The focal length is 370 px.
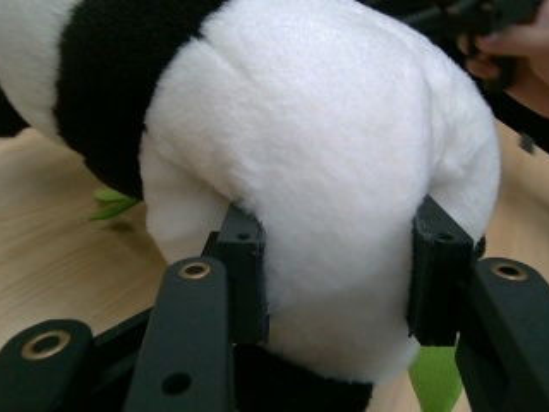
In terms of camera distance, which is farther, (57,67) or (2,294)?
(2,294)

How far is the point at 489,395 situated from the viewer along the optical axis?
61 mm

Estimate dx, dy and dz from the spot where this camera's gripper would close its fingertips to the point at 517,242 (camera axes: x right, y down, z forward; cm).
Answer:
(20.7, 3.2, 21.8)

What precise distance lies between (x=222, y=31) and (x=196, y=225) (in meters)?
0.050

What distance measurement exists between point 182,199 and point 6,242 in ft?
0.422

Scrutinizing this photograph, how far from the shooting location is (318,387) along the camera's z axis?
0.094 metres

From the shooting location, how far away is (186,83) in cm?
9.1

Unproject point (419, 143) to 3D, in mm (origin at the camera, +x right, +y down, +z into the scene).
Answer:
(35, -15, 88)

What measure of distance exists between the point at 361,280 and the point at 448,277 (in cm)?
1.9

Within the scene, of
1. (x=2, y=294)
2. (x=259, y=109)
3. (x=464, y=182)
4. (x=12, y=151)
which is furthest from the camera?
(x=12, y=151)

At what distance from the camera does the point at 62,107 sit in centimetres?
12.2

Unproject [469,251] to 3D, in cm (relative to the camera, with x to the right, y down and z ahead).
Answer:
(3.9, 0.9, 7.3)

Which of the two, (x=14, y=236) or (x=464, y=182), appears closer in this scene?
(x=464, y=182)

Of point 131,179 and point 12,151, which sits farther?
point 12,151

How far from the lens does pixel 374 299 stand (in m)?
0.087

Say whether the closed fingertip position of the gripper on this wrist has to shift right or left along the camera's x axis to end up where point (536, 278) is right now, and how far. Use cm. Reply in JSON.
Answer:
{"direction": "right", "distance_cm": 3.4}

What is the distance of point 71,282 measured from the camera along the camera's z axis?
7.04 inches

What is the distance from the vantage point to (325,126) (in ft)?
0.273

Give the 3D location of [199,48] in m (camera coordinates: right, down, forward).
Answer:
(-0.018, -0.038, 0.090)

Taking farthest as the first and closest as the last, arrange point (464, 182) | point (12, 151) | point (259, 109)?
point (12, 151), point (464, 182), point (259, 109)

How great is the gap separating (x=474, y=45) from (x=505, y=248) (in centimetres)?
17.3

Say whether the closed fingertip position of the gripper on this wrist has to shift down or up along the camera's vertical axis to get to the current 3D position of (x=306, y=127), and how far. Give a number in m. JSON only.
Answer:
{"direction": "up", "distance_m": 0.020}

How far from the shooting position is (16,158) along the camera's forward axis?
0.688 ft

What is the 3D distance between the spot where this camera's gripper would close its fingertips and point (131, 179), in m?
0.064

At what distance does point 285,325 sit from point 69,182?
6.83 inches

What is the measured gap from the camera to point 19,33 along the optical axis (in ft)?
0.374

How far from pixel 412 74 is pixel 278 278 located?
0.059 meters
